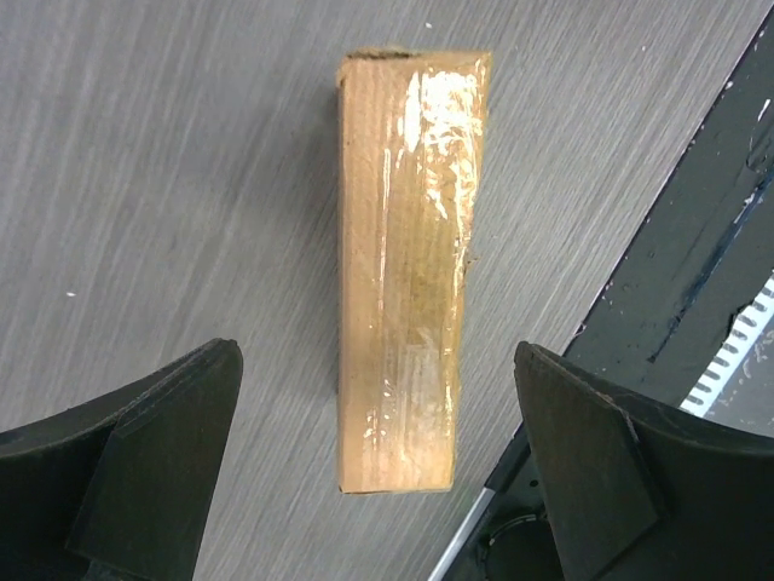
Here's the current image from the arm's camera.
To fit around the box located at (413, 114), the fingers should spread two inches.
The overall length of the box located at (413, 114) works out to seven inches.
